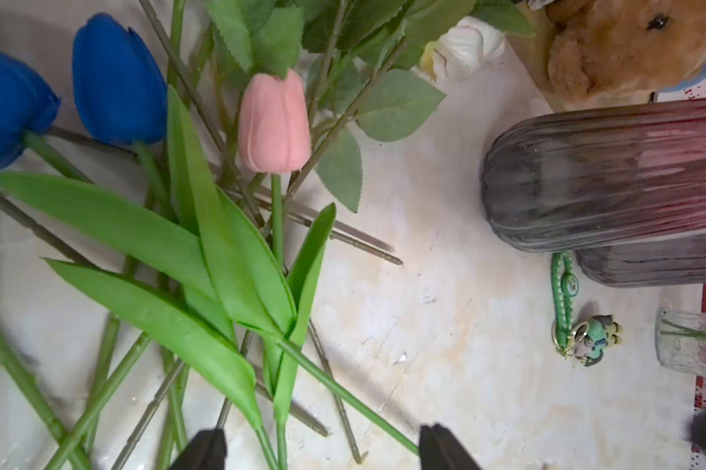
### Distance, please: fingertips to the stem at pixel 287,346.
Distance is 87 millimetres.

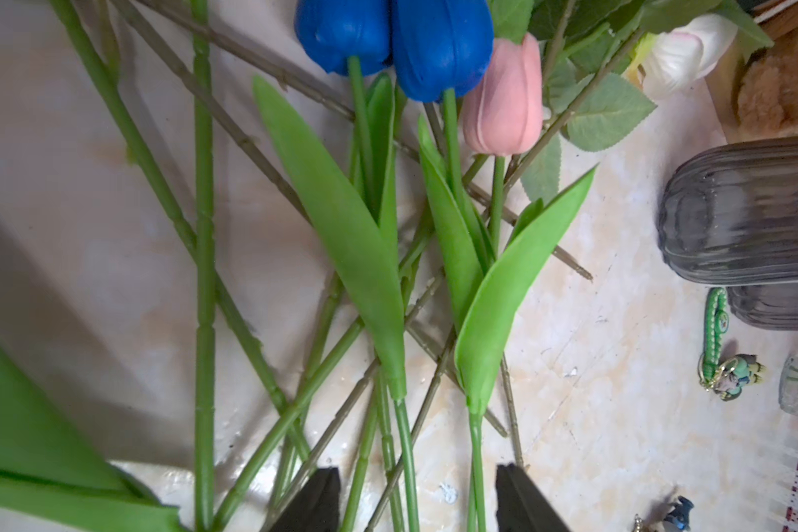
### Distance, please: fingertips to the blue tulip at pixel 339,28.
Distance is 134 millimetres.

